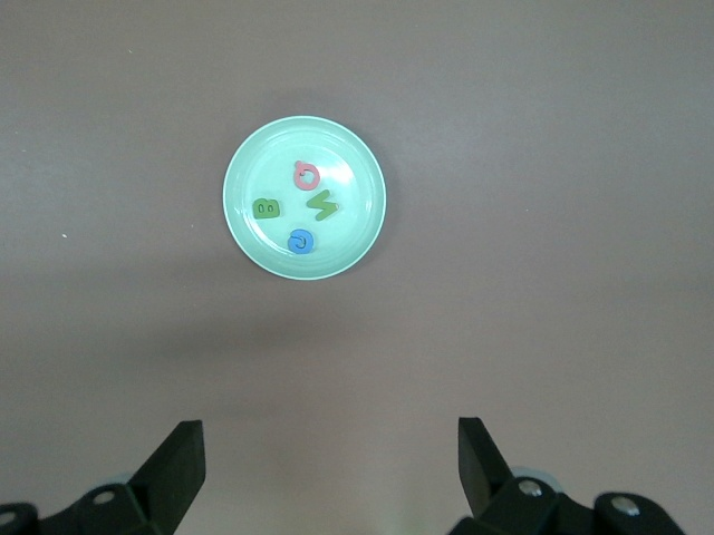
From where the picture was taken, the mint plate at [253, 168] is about 21 in away.
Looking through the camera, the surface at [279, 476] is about 24 in away.
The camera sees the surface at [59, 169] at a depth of 21 in.
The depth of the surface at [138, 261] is 22 in.
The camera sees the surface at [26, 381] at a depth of 23 in.
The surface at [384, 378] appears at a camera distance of 23 in.
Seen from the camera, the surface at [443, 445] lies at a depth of 24 in.
